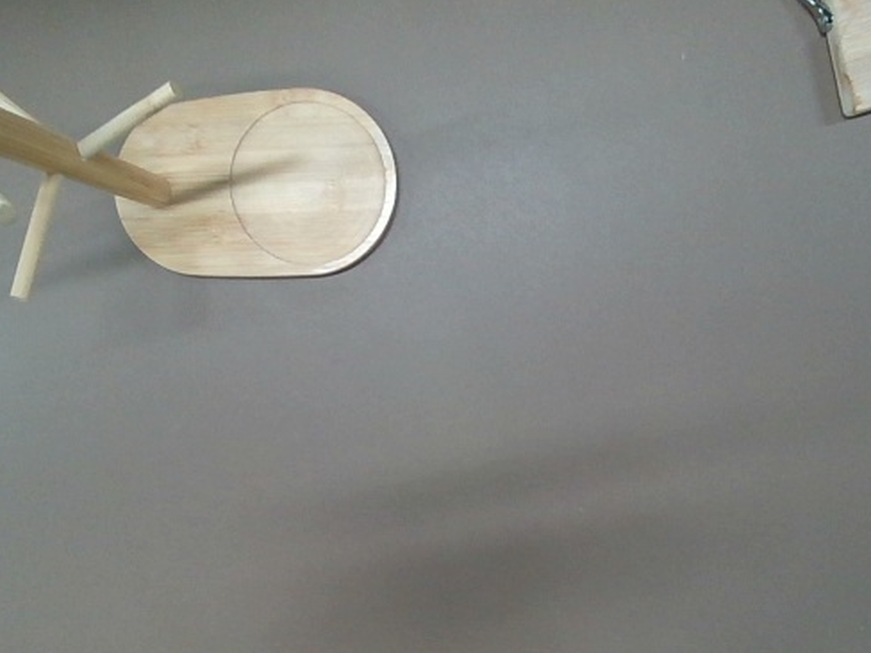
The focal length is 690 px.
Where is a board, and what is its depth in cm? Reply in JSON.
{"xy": [282, 175], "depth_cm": 52.3}
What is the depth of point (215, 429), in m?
0.566
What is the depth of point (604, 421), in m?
0.545
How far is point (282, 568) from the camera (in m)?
0.582
